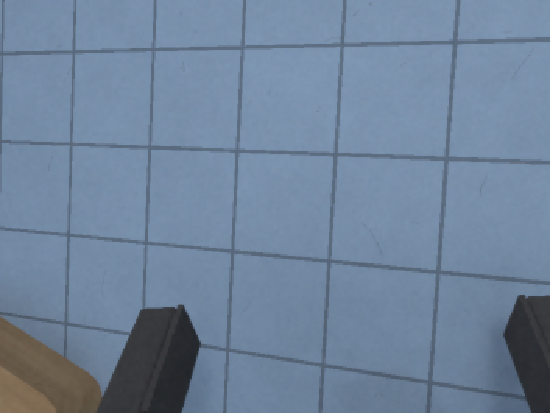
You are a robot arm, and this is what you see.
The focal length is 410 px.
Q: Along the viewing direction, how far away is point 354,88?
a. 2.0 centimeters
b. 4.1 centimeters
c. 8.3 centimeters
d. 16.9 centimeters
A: d. 16.9 centimeters
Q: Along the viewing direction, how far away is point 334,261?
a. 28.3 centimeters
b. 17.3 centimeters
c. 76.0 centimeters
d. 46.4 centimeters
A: b. 17.3 centimeters
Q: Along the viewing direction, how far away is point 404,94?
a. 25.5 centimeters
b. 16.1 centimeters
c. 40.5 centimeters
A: b. 16.1 centimeters
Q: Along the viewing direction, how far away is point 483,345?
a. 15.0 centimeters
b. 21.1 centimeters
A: a. 15.0 centimeters
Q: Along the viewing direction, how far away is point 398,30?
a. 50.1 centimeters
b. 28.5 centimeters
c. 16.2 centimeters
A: c. 16.2 centimeters
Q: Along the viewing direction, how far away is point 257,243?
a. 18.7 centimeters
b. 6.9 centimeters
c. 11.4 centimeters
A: a. 18.7 centimeters
